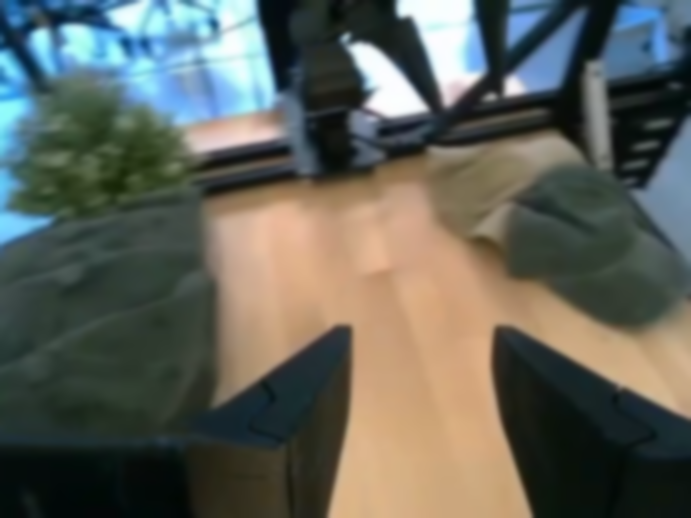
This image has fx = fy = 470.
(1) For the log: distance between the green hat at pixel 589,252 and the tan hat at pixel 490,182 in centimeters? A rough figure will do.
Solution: Approximately 16 centimeters
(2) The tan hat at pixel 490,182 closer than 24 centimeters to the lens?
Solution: No
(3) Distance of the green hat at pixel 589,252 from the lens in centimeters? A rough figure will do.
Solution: Approximately 50 centimeters
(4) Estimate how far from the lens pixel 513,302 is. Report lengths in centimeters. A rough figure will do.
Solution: Approximately 54 centimeters
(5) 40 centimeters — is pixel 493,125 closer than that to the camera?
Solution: No
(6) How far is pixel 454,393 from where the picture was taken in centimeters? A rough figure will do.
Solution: Approximately 48 centimeters
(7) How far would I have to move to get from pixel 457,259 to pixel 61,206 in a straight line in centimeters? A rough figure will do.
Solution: Approximately 43 centimeters
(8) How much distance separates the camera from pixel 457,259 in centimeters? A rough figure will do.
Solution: Approximately 58 centimeters
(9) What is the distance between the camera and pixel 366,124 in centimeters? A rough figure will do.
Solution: Approximately 70 centimeters
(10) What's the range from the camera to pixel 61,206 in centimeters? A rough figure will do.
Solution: Approximately 46 centimeters
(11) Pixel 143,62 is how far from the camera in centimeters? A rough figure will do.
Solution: Approximately 231 centimeters
